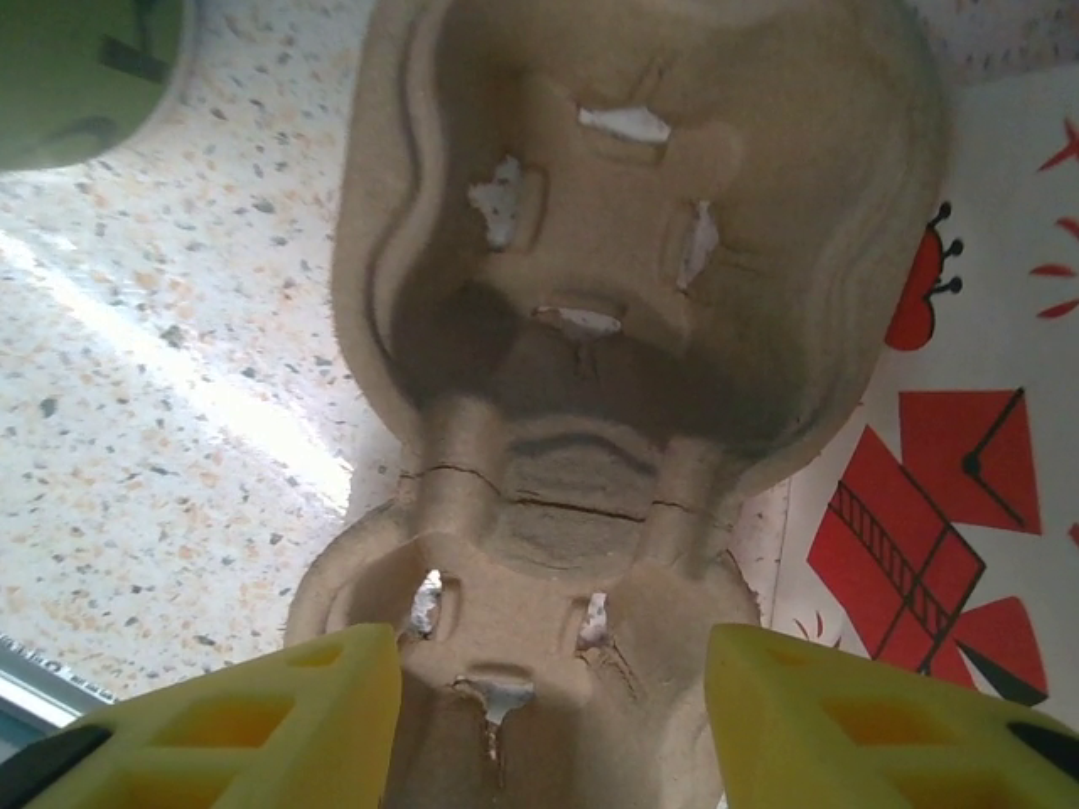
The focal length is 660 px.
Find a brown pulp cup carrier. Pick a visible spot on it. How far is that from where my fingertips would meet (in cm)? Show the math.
Where the fingertips would meet: pixel (551, 656), depth ≈ 9.3 cm
Brown pulp cup carrier: pixel (631, 226), depth ≈ 15.8 cm
Forward = object depth - fingertip depth = 15.8 - 9.3 = 6.5 cm
Right of the fingertips ≈ 2.0 cm
Down from the fingertips ≈ -7.9 cm
Straight-line distance = √(forward² + right² + down²) = √(6.5² + 2.0² + (-7.9)²) = 10.4 cm
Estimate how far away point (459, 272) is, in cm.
14.6
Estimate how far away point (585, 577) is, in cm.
14.0
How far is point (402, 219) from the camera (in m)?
0.114
